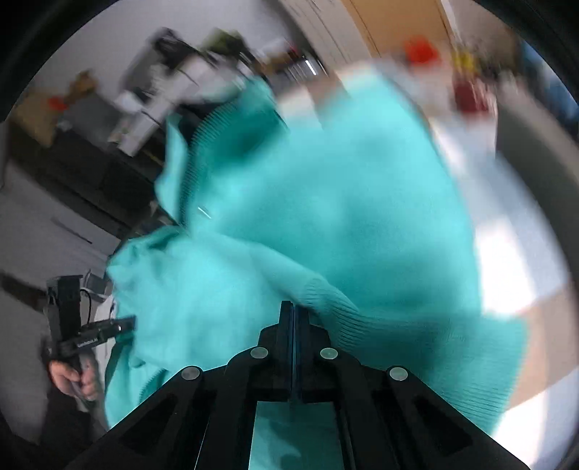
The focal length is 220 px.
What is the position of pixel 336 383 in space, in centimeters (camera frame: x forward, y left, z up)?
(6.6, -1.5, -4.6)

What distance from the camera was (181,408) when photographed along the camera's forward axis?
1.89 inches

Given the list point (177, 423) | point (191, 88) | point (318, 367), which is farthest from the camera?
point (191, 88)

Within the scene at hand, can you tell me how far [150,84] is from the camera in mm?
889

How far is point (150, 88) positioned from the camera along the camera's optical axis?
908 millimetres

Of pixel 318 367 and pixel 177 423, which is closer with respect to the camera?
pixel 177 423

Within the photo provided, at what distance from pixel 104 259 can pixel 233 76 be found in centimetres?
293.9

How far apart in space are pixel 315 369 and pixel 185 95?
1.453 m

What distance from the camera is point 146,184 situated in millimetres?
1495

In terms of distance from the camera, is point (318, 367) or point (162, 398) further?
point (318, 367)

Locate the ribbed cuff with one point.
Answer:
(347, 318)

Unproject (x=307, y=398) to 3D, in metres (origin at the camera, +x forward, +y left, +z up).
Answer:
(0.066, -0.005, -0.053)

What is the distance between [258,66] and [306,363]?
4.116 ft

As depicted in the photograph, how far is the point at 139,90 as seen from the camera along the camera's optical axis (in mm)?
865

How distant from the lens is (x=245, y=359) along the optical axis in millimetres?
76

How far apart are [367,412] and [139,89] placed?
5.449 ft

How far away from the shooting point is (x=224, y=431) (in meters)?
0.043

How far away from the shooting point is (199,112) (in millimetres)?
335
